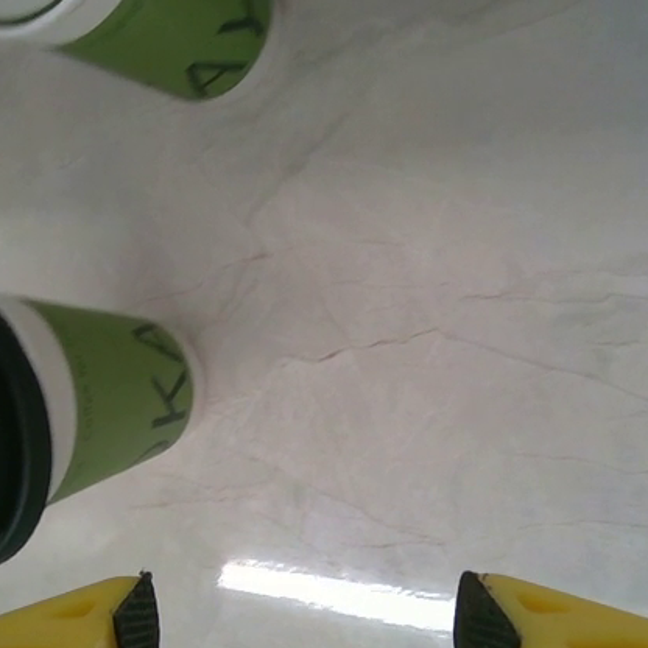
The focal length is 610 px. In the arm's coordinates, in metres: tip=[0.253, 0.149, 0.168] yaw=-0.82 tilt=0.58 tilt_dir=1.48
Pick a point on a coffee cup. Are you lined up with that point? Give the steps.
Coffee cup: pixel (116, 413)
Spot straight below the gripper: (467, 449)
Error right in the picture ~ -0.113 m
Error up in the picture ~ 0.018 m
Picture right, in the arm's axes = (cos(yaw), sin(yaw)) = (cos(-0.82), sin(-0.82)) = (0.682, -0.731)
Picture up, in the arm's axes = (-sin(yaw), cos(yaw)) = (0.731, 0.682)
Move = error right * picture right + error up * picture up = -0.113 * (0.682, -0.731) + 0.018 * (0.731, 0.682) = (-0.064, 0.095) m
New position = tip + move = (0.253, 0.149) + (-0.064, 0.095) = (0.189, 0.244) m
Length of the move = sqrt((-0.064)**2 + 0.095**2) = 0.115 m
Lined up (within 0.02 m)? 0.115 >= 0.02, so no
